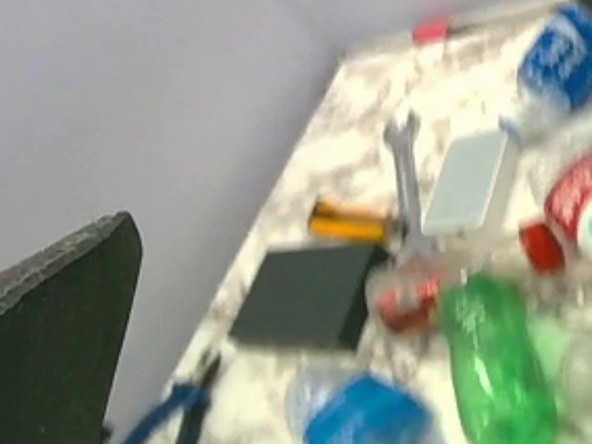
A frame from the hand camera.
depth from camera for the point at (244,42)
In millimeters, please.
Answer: 1006
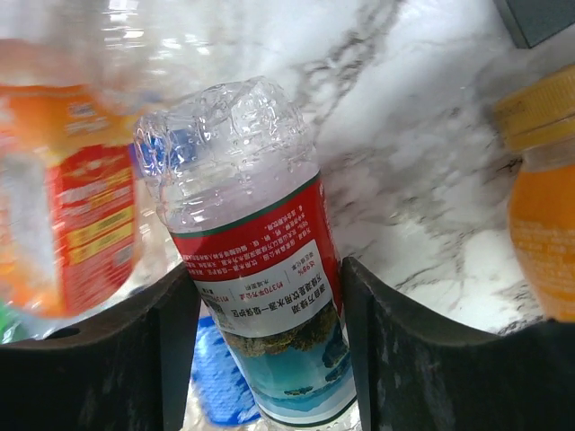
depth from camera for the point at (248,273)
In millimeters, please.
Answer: 115
